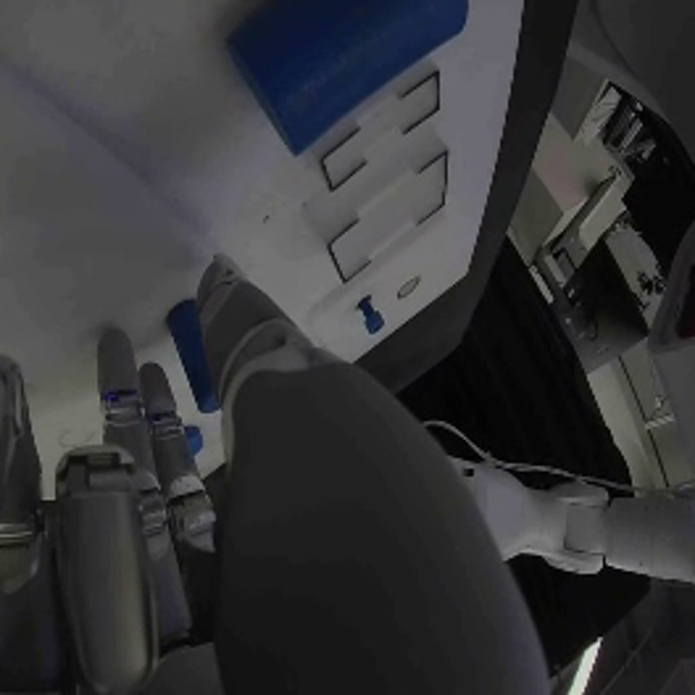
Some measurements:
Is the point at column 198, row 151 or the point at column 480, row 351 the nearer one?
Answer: Of the point at column 198, row 151 and the point at column 480, row 351, the camera is closer to the point at column 198, row 151.
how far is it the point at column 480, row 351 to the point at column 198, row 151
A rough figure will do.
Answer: The point at column 480, row 351 and the point at column 198, row 151 sit about 1470 millimeters from each other.
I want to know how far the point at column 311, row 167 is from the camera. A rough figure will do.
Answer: From where the picture was taken, the point at column 311, row 167 is about 142 millimeters away.
